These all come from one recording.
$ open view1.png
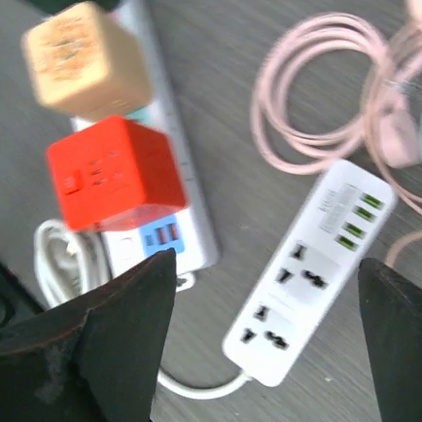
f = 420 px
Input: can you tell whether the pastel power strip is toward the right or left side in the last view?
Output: right
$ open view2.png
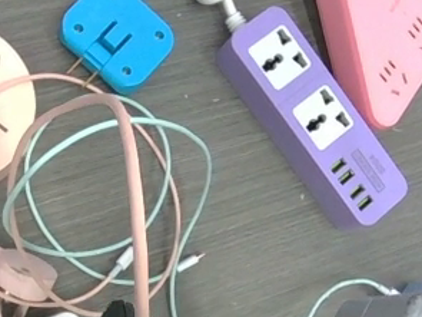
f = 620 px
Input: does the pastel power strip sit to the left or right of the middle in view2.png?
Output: right
